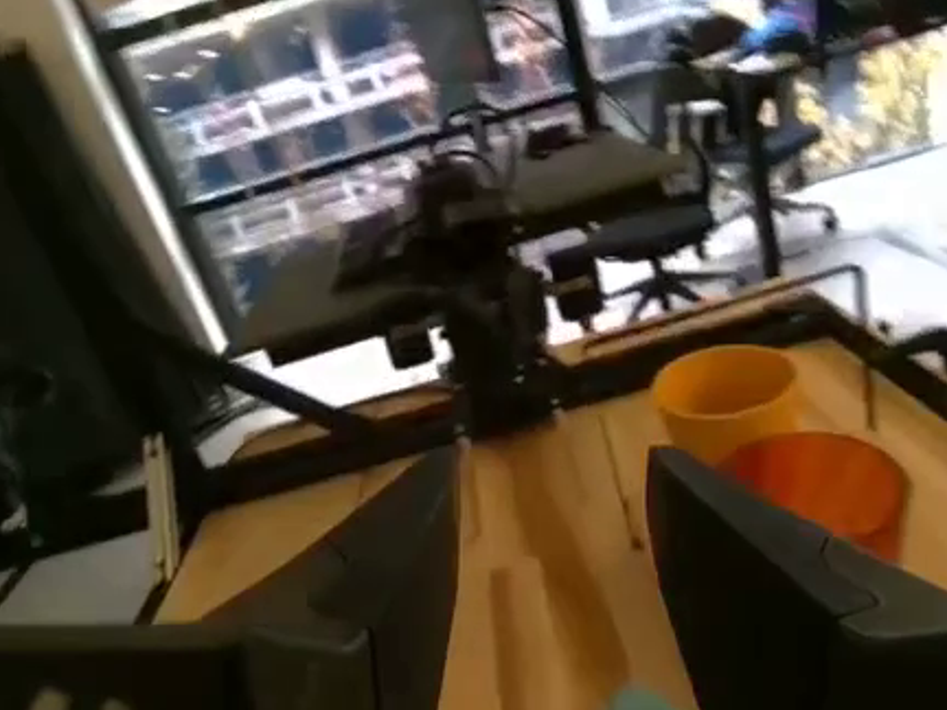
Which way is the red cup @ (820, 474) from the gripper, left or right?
Measured against the claw, the red cup @ (820, 474) lies right.

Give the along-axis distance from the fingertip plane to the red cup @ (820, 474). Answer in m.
The forward offset of the red cup @ (820, 474) from the gripper's fingertips along the gripper's axis is 0.231 m.

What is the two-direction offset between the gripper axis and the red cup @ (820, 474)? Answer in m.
To center the red cup @ (820, 474) on the tool axis, the gripper moves 0.160 m to the right and 0.134 m down.

